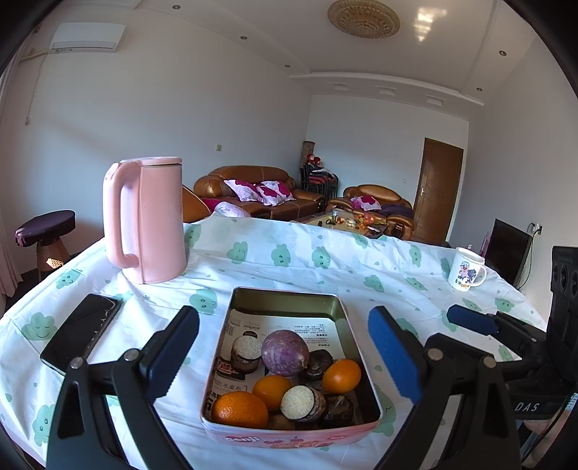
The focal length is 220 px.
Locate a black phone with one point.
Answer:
[81,331]

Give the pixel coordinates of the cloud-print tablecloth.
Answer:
(307,260)

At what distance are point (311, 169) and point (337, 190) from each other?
715mm

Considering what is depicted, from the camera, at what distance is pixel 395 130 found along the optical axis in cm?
360.1

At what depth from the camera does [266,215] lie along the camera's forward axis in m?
2.51

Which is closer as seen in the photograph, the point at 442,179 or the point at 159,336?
the point at 159,336

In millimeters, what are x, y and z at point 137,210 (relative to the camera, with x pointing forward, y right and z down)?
(293, -231, -58)

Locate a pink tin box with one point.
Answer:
(231,325)

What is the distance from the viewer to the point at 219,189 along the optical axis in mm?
2518

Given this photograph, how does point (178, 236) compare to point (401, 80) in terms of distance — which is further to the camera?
point (401, 80)

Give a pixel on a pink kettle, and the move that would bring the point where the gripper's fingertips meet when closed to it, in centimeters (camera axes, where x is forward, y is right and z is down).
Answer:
[146,219], offset (17.8, -22.0, -8.0)

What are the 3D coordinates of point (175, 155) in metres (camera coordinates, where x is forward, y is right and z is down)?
(2.226, -1.266, -1.087)

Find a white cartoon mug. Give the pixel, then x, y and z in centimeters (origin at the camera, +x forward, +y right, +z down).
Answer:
(466, 269), at (42.2, 47.5, 5.8)

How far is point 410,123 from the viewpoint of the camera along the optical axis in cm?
338.6

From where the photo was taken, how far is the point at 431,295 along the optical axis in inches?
16.17

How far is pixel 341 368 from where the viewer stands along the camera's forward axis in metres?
0.18

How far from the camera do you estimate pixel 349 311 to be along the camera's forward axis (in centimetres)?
34.7

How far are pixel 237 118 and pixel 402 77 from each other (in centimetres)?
289.0

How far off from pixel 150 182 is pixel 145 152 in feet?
7.31

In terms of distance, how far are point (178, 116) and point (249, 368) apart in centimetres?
274.4

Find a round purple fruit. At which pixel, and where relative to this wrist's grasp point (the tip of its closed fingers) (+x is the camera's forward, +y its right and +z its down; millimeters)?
(285,353), offset (61, 3, 65)

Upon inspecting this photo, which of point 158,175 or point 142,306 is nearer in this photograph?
point 142,306

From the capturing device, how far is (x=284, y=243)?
0.52 m
